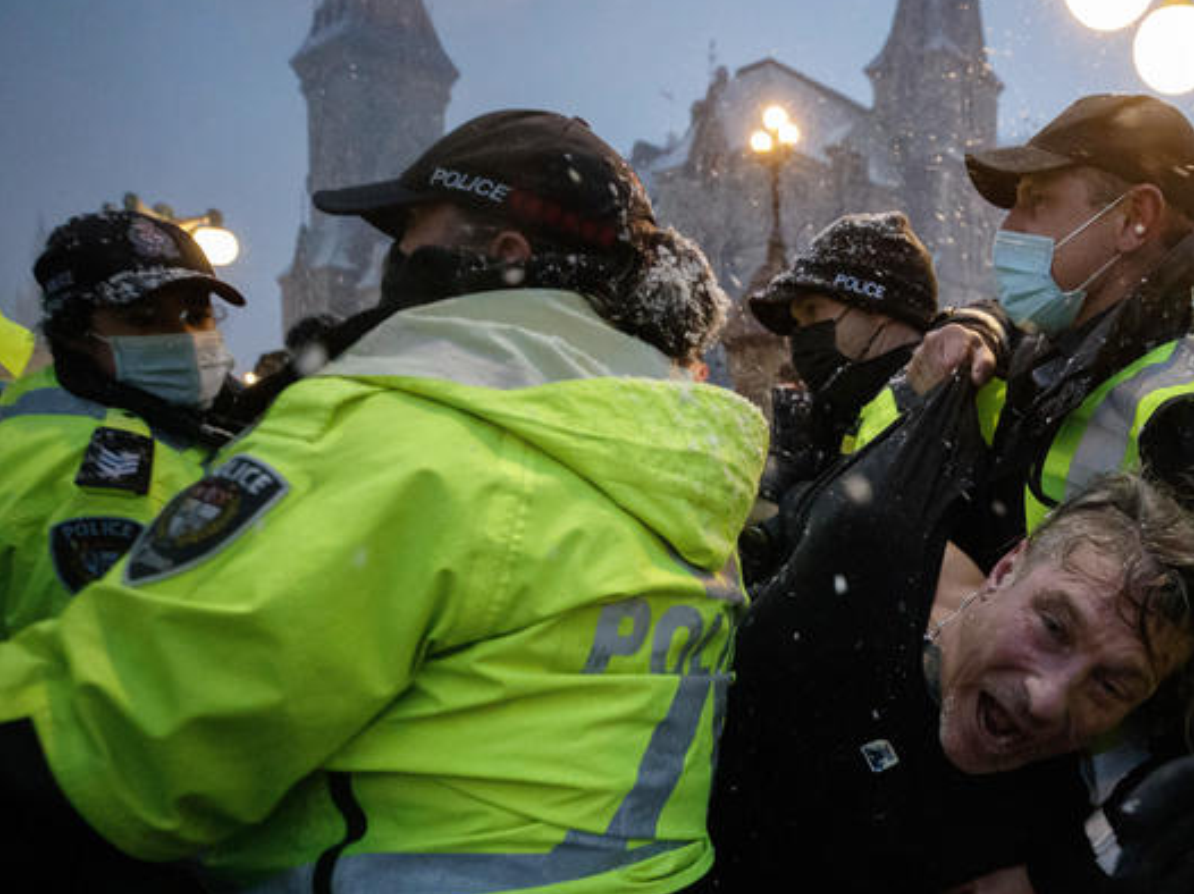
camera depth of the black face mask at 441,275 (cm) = 89.8
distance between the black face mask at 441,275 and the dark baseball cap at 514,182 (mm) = 100
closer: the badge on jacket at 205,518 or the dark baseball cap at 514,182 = badge on jacket
